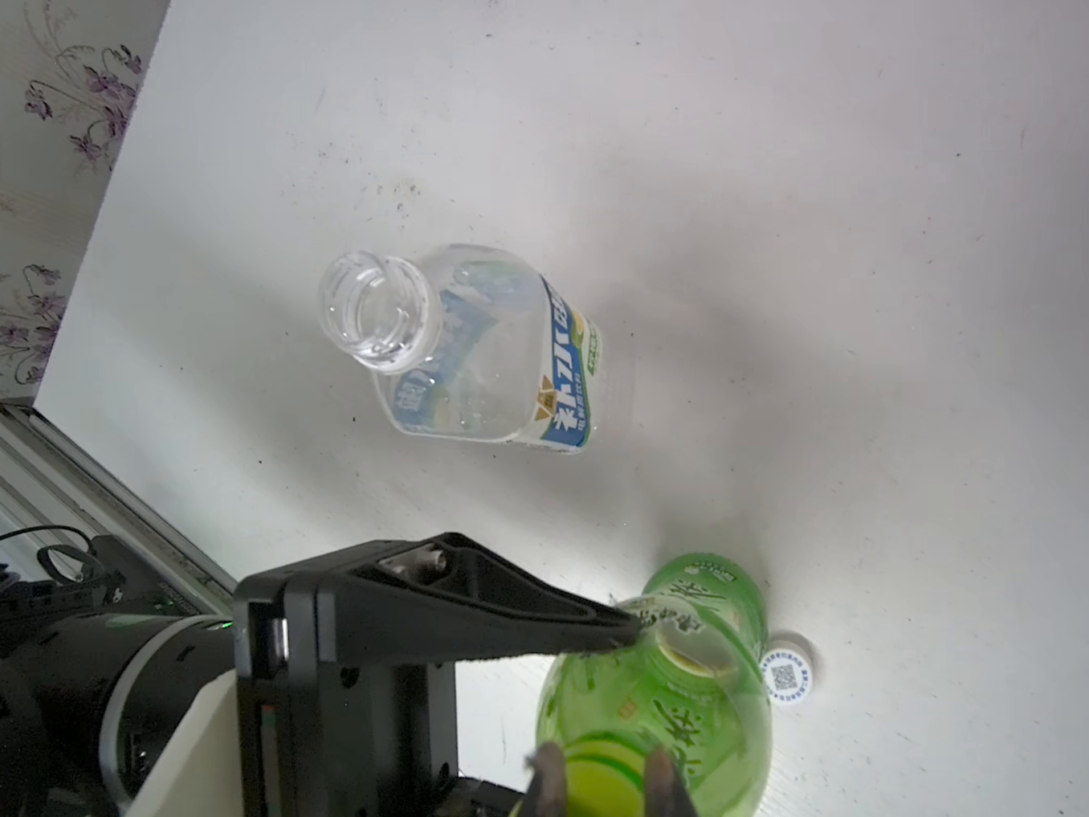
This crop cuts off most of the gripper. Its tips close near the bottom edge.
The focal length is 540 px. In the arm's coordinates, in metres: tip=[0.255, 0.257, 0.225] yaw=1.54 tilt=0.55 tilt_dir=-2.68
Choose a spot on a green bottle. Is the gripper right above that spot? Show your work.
Green bottle: at (676, 693)
Spot straight below the gripper: (613, 762)
Error right in the picture ≈ 0.007 m
Error up in the picture ≈ -0.001 m
Picture right, in the arm's axes = (cos(yaw), sin(yaw)) = (cos(1.54), sin(1.54)) = (0.031, 1.000)
Picture up, in the arm's axes = (-sin(yaw), cos(yaw)) = (-1.000, 0.031)
Move = error right × picture right + error up × picture up = 0.007 × (0.031, 1.000) + (-0.001) × (-1.000, 0.031) = (0.001, 0.007) m
Target = tip + move = (0.255, 0.257) + (0.001, 0.007) = (0.256, 0.264) m
Length of the move = √(0.001² + 0.007²) = 0.007 m
Lined up (within 0.02 m)? 0.007 < 0.02, so yes
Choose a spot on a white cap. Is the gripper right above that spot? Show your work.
White cap: at (789, 656)
Spot straight below the gripper: (613, 762)
Error right in the picture ≈ 0.043 m
Error up in the picture ≈ -0.037 m (measured parallel to the ground, though from here the point appears above the landing spot)
Picture right, in the arm's axes = (cos(yaw), sin(yaw)) = (cos(1.54), sin(1.54)) = (0.031, 1.000)
Picture up, in the arm's axes = (-sin(yaw), cos(yaw)) = (-1.000, 0.031)
Move = error right × picture right + error up × picture up = 0.043 × (0.031, 1.000) + (-0.037) × (-1.000, 0.031) = (0.038, 0.042) m
Target = tip + move = (0.255, 0.257) + (0.038, 0.042) = (0.293, 0.299) m
Length of the move = √(0.038² + 0.042²) = 0.057 m
Lined up (within 0.02 m)? 0.057 ≥ 0.02, so no
